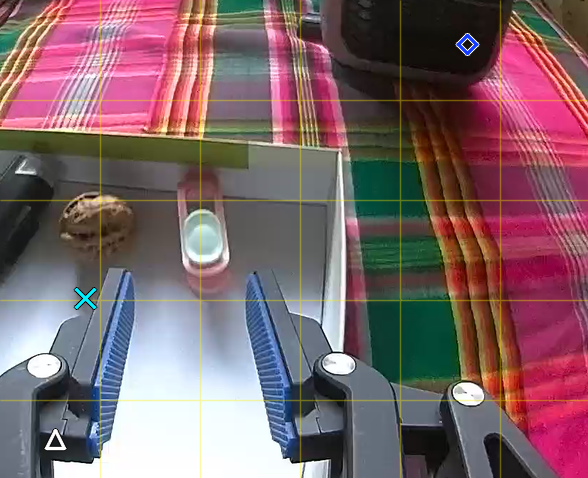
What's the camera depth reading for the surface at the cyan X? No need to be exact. Relative to the camera, the surface at the cyan X sits at a depth of 0.16 meters.
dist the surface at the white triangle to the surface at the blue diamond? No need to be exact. As the crow flies, the surface at the white triangle to the surface at the blue diamond is 0.26 meters.
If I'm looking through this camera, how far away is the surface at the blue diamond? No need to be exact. In this image, the depth of the surface at the blue diamond is roughly 0.22 meters.
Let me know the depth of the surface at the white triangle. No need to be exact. From the viewpoint of this photo, the surface at the white triangle is 0.06 meters away.
